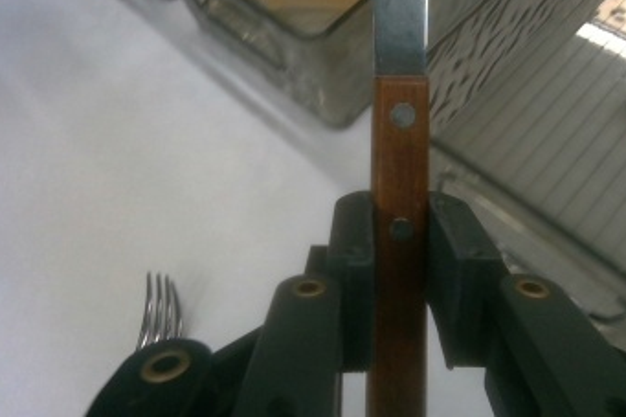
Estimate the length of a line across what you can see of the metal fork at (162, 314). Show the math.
True size ≈ 2.1 cm
Endpoints: (143, 311), (180, 317)
Size in pixels = √((180 − 143)² + (317 − 311)²) = 37 px
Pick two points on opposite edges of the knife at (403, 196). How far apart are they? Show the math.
True size ≈ 1.2 cm
Endpoints: (374, 196), (427, 196)
Size in pixels = 427 − 374 = 53 px
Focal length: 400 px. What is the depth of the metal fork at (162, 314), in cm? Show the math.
Depth = focal length × true size / size in pixels = 400 × 2.1 / 37 = 22.7 cm
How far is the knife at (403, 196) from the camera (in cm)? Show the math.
Depth = focal length × true size / size in pixels = 400 × 1.2 / 53 = 9.1 cm
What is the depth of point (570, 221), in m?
0.208
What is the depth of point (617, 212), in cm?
20.7
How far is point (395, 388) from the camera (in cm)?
8.7
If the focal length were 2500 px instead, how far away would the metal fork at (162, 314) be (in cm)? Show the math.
Depth = focal length × true size / size in pixels = 2500 × 2.1 / 37 = 141.9 cm
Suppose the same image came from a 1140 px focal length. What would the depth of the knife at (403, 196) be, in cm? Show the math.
Depth = focal length × true size / size in pixels = 1140 × 1.2 / 53 = 25.8 cm
